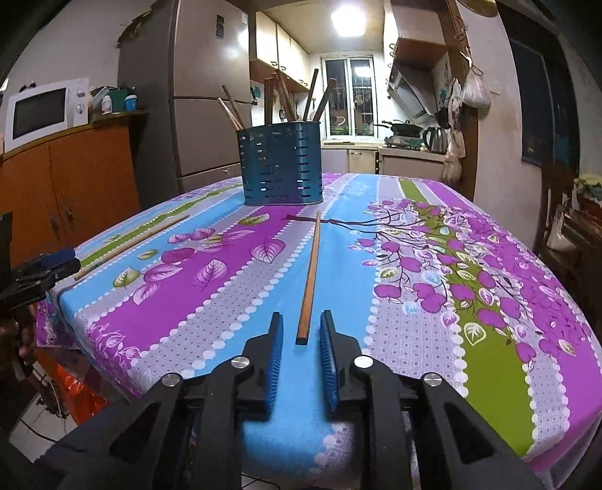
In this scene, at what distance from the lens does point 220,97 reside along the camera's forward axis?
2.934 feet

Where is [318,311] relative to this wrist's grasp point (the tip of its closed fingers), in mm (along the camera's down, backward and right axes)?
(-1, -19, 11)

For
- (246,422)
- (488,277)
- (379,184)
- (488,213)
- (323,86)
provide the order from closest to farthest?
(246,422) → (488,277) → (379,184) → (488,213) → (323,86)

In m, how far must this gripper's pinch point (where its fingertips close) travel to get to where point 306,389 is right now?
0.041

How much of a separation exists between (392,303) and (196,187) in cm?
97.9

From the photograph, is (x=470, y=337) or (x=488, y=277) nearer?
(x=470, y=337)

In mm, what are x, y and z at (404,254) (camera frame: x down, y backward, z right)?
(-3, -206, 100)

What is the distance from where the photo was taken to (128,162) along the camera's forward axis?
30.26 inches

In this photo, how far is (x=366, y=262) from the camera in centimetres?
19.8

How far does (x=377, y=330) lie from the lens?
12.7 centimetres

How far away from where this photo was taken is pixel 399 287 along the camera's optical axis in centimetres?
16.2

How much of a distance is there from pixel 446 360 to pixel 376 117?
3.631m

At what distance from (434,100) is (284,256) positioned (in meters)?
2.278

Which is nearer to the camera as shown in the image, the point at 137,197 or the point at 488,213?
the point at 137,197

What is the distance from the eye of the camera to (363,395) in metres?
0.065

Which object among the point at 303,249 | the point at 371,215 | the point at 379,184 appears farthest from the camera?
the point at 379,184

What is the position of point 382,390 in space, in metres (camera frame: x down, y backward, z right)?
(0.042, -0.061, 0.026)

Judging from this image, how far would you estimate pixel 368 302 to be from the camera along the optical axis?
0.495 feet

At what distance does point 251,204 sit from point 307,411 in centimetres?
37.3

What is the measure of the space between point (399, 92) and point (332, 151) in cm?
119.9

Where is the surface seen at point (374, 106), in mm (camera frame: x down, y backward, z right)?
(-2242, -2791, 1108)

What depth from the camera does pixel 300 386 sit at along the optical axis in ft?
0.324

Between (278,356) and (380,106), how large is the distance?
3.635 meters

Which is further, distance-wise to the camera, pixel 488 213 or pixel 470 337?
pixel 488 213

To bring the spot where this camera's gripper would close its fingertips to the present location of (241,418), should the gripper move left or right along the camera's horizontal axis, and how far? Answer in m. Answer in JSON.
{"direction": "left", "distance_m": 0.027}

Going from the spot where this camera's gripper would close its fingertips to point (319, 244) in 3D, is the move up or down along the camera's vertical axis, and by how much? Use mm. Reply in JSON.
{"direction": "up", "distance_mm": 50}

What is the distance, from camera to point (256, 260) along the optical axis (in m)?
0.217
